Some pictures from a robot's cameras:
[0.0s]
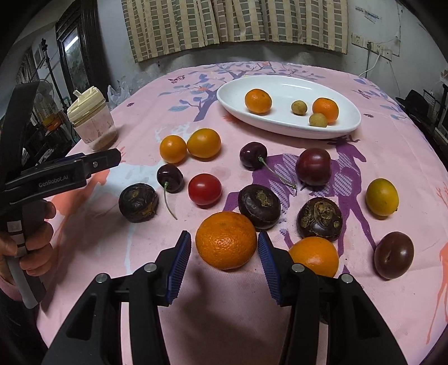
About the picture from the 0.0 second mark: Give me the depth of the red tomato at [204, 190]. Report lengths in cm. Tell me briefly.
Roughly 15.0 cm.
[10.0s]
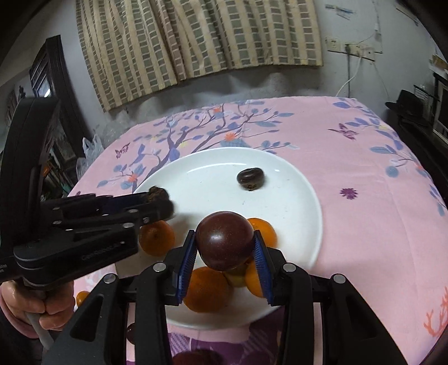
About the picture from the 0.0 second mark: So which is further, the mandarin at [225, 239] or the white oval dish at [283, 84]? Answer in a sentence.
The white oval dish sits farther back.
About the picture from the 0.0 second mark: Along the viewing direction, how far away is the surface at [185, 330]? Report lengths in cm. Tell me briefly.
About 9.3 cm from the camera.
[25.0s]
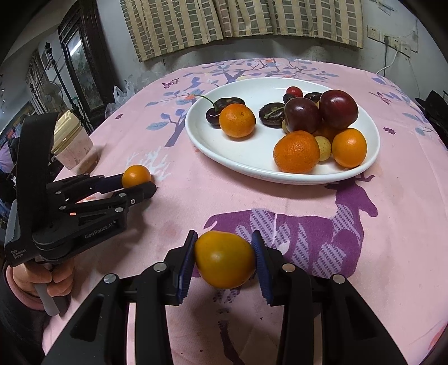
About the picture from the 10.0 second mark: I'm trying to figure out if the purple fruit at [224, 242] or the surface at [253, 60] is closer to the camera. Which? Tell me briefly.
Looks like the purple fruit at [224, 242].
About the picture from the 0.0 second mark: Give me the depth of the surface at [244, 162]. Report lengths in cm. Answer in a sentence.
That's 18.1 cm.
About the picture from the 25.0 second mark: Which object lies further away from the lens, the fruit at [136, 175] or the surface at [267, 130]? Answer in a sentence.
That's the surface at [267, 130].
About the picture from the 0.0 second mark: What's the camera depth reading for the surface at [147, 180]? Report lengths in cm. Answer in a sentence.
It's roughly 19.5 cm from the lens.
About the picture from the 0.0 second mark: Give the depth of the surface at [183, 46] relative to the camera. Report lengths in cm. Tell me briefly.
Looks like 74.8 cm.
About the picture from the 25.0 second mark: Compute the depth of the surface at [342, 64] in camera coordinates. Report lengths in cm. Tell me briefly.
Around 60.6 cm.
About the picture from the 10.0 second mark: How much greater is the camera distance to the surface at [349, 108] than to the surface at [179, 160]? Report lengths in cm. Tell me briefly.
by 8.3 cm
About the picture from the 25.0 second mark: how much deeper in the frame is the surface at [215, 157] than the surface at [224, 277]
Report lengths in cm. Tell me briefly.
5.2 cm farther.
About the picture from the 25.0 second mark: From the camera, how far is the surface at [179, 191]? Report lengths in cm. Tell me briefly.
Somewhere near 17.6 cm.
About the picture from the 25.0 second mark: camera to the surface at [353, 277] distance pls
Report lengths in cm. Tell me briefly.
About 9.3 cm.
